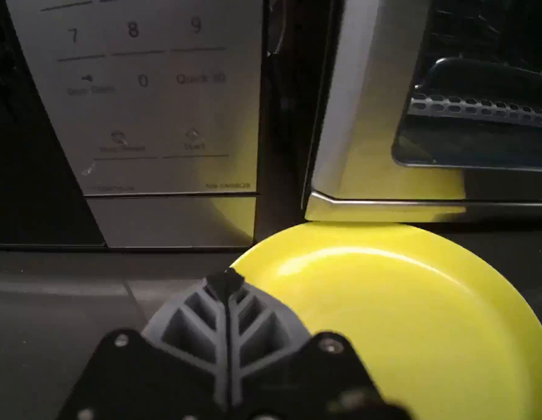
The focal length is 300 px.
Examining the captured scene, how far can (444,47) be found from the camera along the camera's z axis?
116mm

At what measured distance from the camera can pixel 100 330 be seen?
0.143 metres

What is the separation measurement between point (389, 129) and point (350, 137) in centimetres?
1.6

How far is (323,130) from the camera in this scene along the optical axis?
0.131 meters

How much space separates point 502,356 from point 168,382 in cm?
18.2

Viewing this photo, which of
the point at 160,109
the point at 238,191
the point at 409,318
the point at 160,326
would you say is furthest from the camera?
the point at 409,318

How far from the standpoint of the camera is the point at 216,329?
0.086 m

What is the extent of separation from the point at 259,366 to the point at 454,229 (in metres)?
0.194

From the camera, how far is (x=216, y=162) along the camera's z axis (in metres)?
0.126

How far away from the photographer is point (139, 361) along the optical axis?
65 millimetres

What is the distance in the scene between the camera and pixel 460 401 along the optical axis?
13.9cm

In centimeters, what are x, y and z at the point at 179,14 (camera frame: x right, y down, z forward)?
(-2.7, -6.1, 8.3)

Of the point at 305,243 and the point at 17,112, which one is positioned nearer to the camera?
the point at 17,112

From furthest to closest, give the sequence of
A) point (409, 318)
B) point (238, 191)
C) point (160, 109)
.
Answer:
point (409, 318) → point (238, 191) → point (160, 109)

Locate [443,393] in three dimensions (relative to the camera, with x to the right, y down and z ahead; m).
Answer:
(0.089, 0.092, 0.142)

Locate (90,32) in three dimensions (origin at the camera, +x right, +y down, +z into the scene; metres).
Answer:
(-0.057, -0.058, 0.082)

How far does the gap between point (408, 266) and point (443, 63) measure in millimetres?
113

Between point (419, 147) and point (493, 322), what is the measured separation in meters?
0.111

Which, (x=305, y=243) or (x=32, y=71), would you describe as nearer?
(x=32, y=71)

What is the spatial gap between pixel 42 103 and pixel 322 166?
0.121 metres

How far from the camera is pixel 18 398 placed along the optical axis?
0.368ft

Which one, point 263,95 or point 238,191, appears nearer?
point 263,95

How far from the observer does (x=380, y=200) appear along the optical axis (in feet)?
0.498
